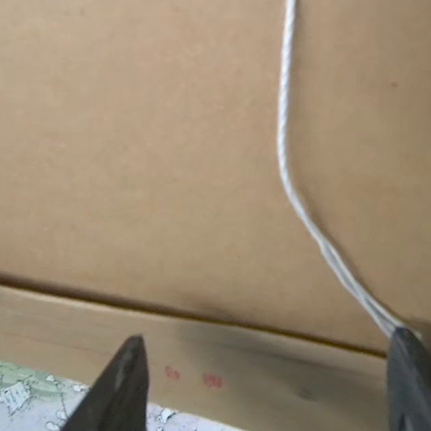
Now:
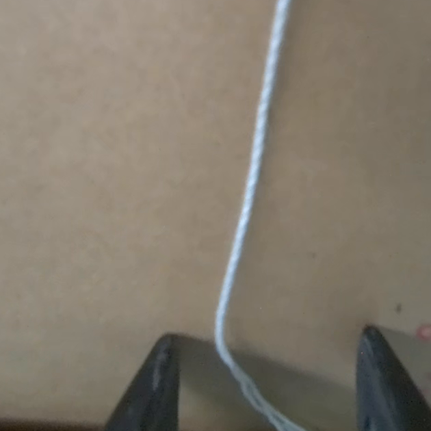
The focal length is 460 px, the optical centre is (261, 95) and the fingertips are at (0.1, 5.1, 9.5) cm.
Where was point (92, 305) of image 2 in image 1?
[186, 158]
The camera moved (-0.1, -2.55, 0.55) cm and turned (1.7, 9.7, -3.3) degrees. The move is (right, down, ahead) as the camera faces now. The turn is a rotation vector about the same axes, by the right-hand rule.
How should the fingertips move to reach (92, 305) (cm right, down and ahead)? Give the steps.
In image 1: (186, 158)
Lens distortion: small
With the camera's turn undone = (186, 158) rotated by (-1.7, -9.7, 3.3) degrees = (98, 168)
Disparity in y = 168 - 305 = -137 px
Pixels from centre = 168 - 95 = 73 px
Depth = (focal length * move down - pixels from centre * move ahead) / disparity = (460 * (-2.55) - 73 * 0.55) / (-137) = (-1173 - 40.15) / (-137) = -1213.15 / (-137) = 8.9 cm
Right of the camera ~ -3.3 cm
Down from the camera ~ 3.8 cm
Offset = (right, down, depth) - fingertips = (-3.3, 3.8, 8.9) - (0.1, 5.1, 9.5) = (-3.4, -1.3, -0.6) cm
Between the fingers? maybe
